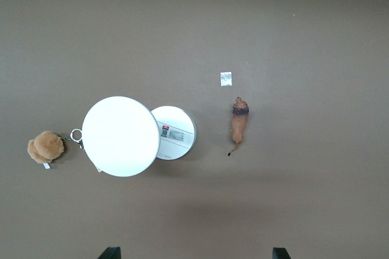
- From the wrist camera's point of view, how high or low is the lion statue at 238,124 relative to the gripper's aim? Report lengths in metres.
= 0.096 up
- How much further along its pointing direction must the tool tip go to reach the level of the lion statue at 238,124? Report lengths in metres.
= 0.378
- Does reaching the lion statue at 238,124 mean moving the hand left or right?
= right
